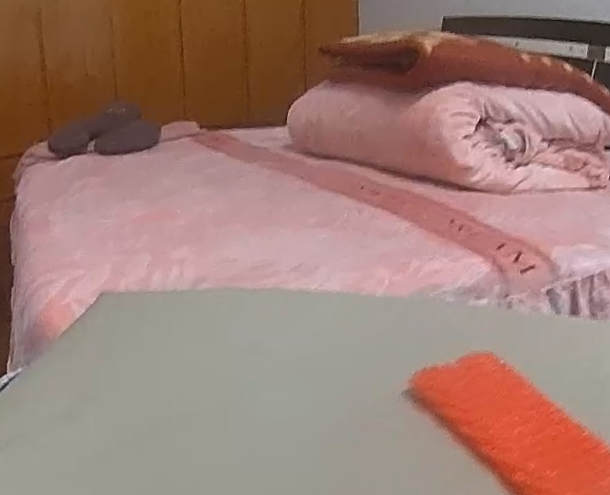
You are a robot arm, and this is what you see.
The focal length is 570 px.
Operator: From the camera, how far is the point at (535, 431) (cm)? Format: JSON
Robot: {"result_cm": 26.8}
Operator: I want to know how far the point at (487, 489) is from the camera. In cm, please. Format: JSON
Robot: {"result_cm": 24.3}
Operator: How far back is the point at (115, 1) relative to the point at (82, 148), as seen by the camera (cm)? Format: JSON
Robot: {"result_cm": 108.7}
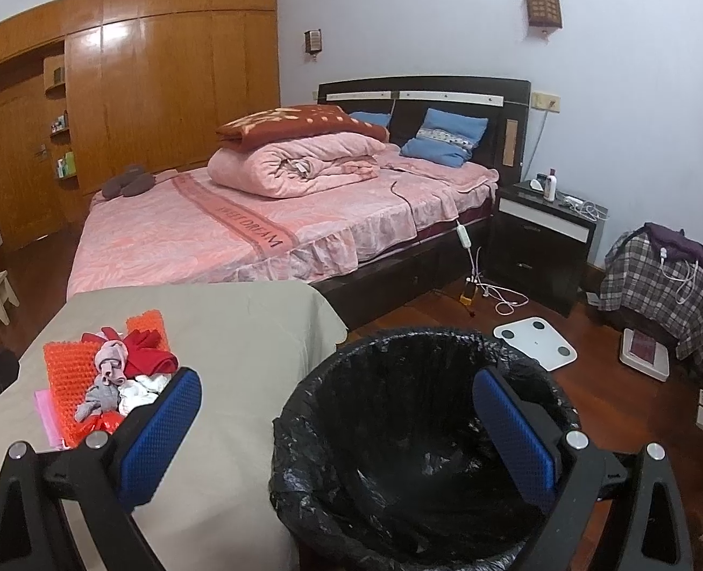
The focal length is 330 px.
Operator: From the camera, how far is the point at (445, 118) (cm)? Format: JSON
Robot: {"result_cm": 166.4}
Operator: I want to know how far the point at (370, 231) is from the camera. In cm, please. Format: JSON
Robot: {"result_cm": 114.6}
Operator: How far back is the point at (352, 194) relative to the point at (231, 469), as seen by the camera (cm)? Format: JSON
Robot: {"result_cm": 99.9}
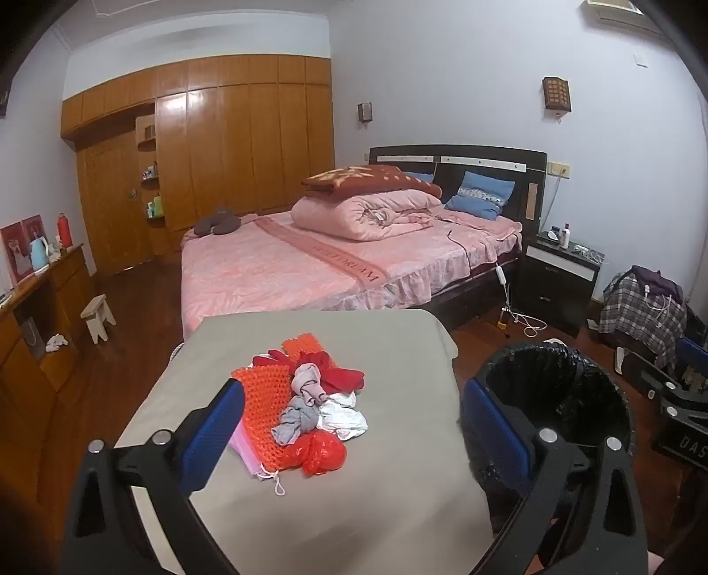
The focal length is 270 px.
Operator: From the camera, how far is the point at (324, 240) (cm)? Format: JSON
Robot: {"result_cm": 133.7}
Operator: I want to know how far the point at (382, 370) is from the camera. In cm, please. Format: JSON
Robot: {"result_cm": 45.9}
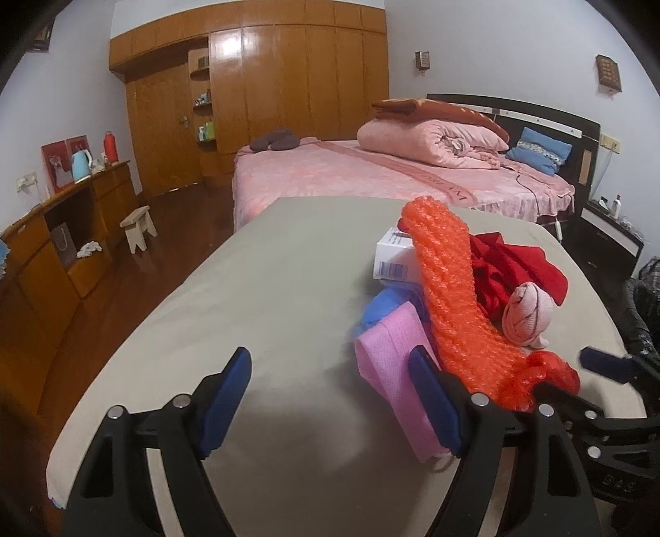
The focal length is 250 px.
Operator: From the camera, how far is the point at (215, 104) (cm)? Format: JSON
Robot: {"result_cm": 215.5}
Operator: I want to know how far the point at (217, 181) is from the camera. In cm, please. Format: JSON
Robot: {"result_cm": 274.3}
